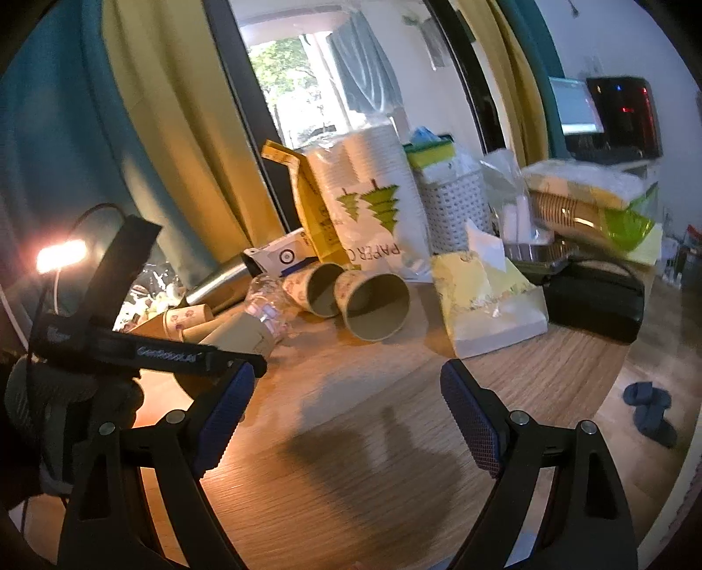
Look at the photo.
1. Judging from the image, how far is pixel column 210, row 195 from pixel column 119, row 259? (in metres)
approx. 0.406 metres
2. nearer the camera? pixel column 261, row 311 or pixel column 210, row 195
pixel column 261, row 311
3. Which object has the greater depth, pixel column 119, row 259 or pixel column 421, row 244?
pixel column 421, row 244
4. Seen from the camera, which is farther off, pixel column 357, row 500 or pixel column 424, row 60?
pixel column 424, row 60
5. Could you work out the distance between pixel column 424, row 60 and pixel column 124, row 337? (in metres)
approx. 2.006 metres
6. What depth would a depth sensor at the camera report for pixel column 124, row 337? (in metres)
approx. 0.111 metres
7. How far apart are pixel column 421, row 244 and pixel column 261, row 311 in real space, point to point? (in metres)
approx. 0.222 metres
